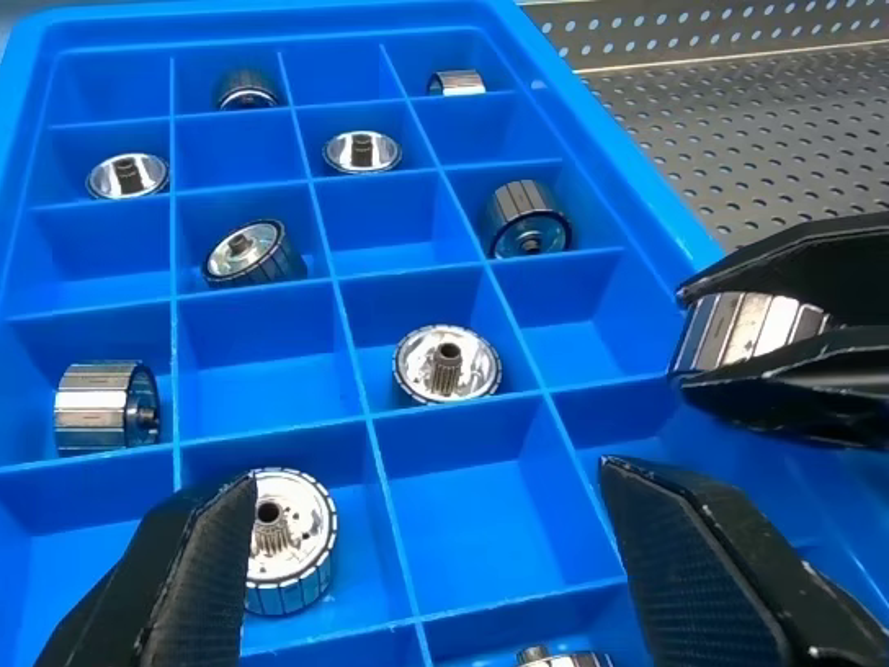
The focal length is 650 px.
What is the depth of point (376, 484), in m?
0.17
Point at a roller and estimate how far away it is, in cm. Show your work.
Position in the image: (283, 540)
Endpoints: (289, 613), (297, 471)
Size in the image = sqrt((297 - 289)^2 + (613 - 471)^2) = 142 px
Actual size: about 3.8 cm
Depth = focal length * actual size / size in the image = 650 * 3.8 / 142 = 17.4 cm
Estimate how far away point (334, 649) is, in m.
0.15
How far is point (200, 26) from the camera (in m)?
0.29
